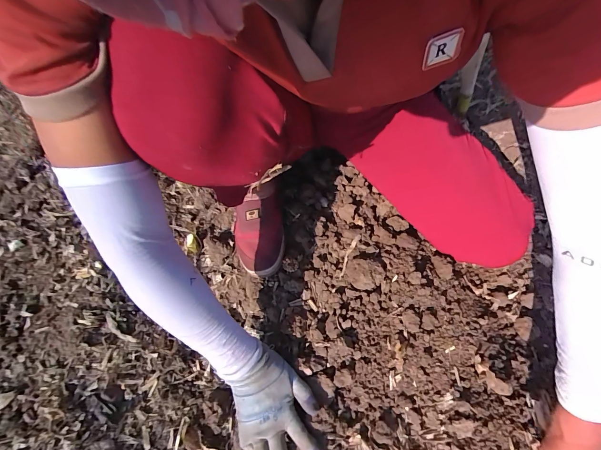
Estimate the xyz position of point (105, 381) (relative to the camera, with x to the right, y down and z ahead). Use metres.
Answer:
(-0.331, 0.265, 0.516)

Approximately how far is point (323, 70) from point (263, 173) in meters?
0.118

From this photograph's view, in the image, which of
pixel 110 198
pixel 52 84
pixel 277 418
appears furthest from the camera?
pixel 277 418

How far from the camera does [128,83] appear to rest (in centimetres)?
20.8

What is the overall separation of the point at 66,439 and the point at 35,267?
0.383m

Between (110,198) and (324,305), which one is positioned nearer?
(110,198)

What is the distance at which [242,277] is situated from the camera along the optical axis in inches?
22.91

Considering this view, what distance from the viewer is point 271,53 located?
21.3 centimetres

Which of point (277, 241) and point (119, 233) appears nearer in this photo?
point (119, 233)

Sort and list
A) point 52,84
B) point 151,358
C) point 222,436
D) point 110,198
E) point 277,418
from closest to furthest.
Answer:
point 52,84 < point 110,198 < point 277,418 < point 222,436 < point 151,358

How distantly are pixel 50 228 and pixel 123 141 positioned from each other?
2.028ft

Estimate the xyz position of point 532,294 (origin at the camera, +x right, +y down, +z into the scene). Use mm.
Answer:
(427, 128, 561)

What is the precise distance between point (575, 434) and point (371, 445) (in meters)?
0.236

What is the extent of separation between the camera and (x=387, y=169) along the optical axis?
0.555 meters

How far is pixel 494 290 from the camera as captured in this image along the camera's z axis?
1.855 feet

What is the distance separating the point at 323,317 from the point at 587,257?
34.7 centimetres

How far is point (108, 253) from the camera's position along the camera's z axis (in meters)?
0.295

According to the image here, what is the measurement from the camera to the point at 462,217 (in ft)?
1.757

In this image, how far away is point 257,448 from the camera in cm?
41.1

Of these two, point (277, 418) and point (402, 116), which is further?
point (402, 116)

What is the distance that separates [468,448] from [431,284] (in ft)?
0.746

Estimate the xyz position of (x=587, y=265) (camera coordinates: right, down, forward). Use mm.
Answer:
(256, 36, 272)

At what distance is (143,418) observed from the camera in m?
0.493
